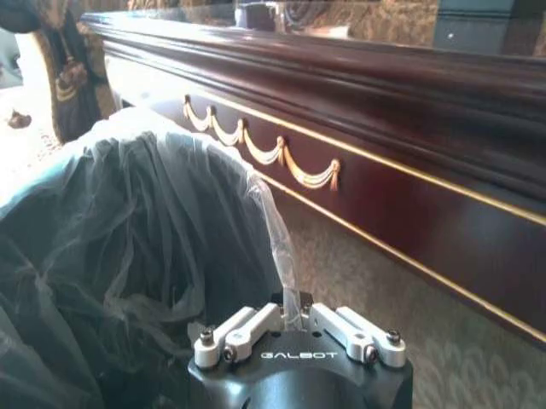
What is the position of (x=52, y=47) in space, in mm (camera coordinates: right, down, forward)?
(-984, -542, 1223)

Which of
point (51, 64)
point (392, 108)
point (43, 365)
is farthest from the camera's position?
point (51, 64)

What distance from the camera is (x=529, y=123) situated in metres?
0.234

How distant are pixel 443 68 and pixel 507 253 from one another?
15.6cm

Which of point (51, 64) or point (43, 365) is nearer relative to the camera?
point (43, 365)

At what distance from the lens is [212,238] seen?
222 millimetres

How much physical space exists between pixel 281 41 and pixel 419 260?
29.0 cm

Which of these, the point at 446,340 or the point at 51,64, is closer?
the point at 446,340

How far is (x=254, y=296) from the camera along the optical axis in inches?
8.71

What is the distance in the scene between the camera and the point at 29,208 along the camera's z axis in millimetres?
182

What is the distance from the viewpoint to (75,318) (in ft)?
0.652

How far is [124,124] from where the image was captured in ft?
0.712

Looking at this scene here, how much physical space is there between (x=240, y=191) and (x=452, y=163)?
0.233m

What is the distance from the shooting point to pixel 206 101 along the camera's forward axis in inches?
24.19

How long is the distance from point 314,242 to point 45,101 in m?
1.362

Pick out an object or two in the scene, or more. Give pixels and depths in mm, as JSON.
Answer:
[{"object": "translucent bag", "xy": [171, 221], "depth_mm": 218}]

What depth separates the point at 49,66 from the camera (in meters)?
1.244

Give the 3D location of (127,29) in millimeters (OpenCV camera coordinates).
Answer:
(-402, -370, 751)
